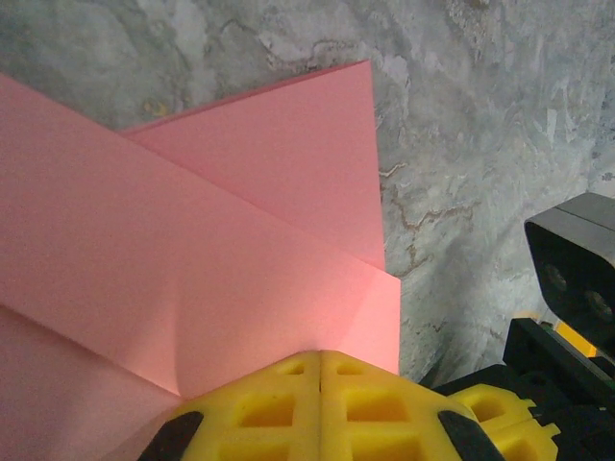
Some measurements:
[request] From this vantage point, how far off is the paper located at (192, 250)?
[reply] As far as I can tell, the paper located at (192, 250) is 6.2 cm from the camera.
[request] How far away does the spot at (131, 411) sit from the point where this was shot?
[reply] The camera sees the spot at (131, 411) at a depth of 6.1 cm.
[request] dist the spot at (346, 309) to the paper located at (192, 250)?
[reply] The direct distance between the spot at (346, 309) and the paper located at (192, 250) works out to 4.9 cm.
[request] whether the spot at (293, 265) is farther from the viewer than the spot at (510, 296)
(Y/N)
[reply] N
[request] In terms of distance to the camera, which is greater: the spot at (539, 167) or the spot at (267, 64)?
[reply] Looking at the spot at (539, 167) and the spot at (267, 64), the one further back is the spot at (539, 167).
